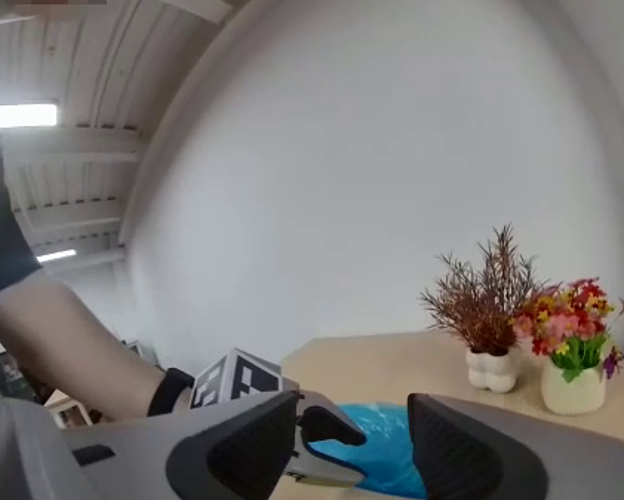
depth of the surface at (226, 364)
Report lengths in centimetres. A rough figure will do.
Approx. 17cm

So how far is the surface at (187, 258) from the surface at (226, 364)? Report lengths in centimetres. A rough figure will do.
Approx. 196cm

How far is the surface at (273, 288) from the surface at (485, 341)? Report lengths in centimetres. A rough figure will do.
Approx. 102cm

